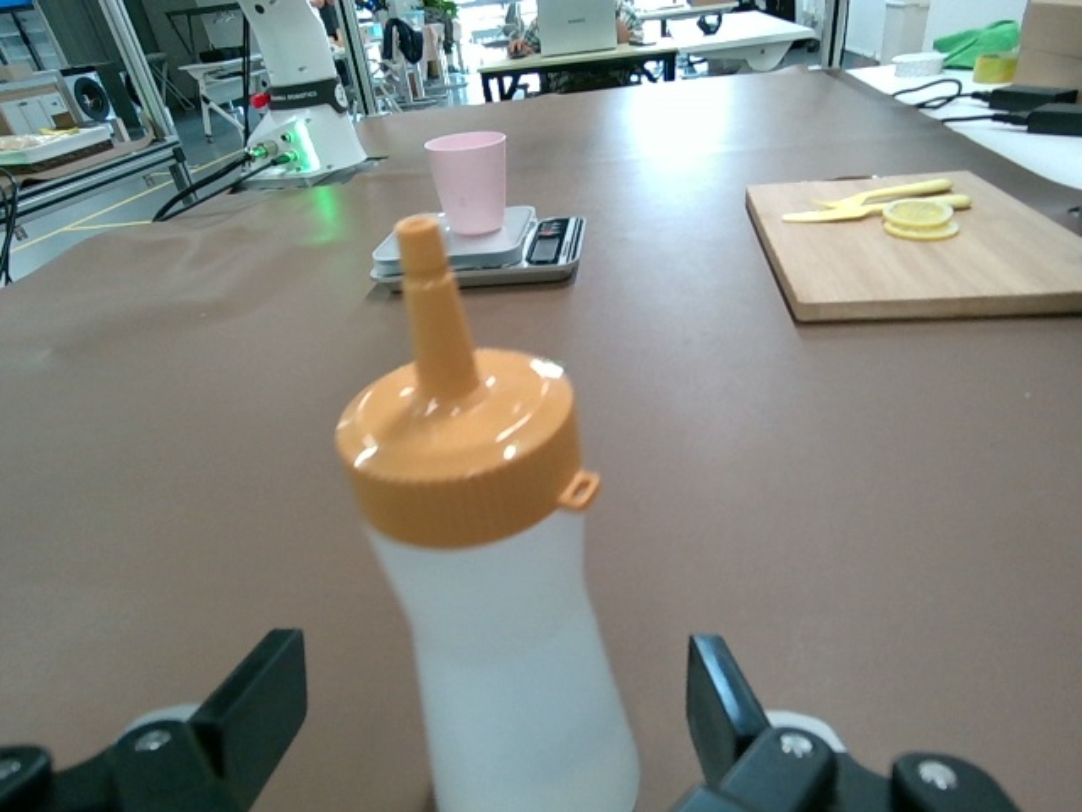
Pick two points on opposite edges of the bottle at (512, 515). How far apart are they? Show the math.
Real size ~ 5.1 cm
Edge pixels: (378, 554), (596, 492)
Size in the image = sqrt((596 - 378)**2 + (554 - 492)**2) = 227 px
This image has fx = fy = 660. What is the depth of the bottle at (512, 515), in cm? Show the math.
Depth = focal length * real size / size in the image = 660 * 5.1 / 227 = 14.8 cm
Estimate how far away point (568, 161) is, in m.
1.036
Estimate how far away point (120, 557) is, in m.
0.353
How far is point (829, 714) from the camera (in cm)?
23.7
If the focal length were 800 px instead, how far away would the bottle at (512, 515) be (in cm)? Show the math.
Depth = focal length * real size / size in the image = 800 * 5.1 / 227 = 18.0 cm
